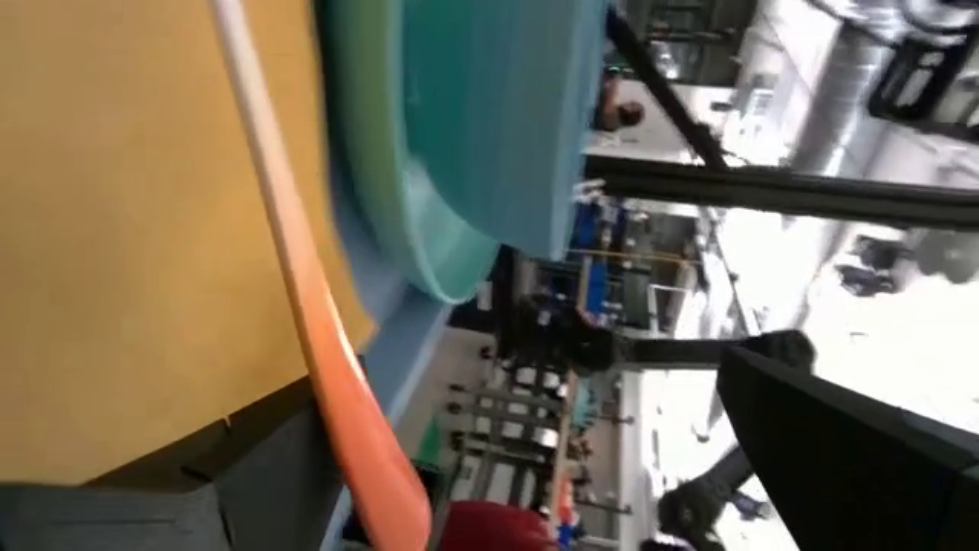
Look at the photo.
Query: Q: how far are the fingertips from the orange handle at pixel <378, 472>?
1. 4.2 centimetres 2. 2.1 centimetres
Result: 1
